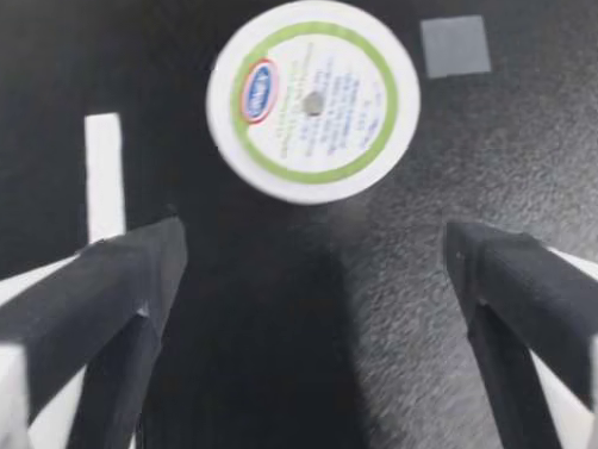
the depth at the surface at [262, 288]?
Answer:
208 mm
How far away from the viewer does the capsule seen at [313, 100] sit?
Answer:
200 mm
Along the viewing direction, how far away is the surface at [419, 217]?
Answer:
210 mm
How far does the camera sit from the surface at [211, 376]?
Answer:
204 mm
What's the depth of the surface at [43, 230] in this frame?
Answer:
209 mm
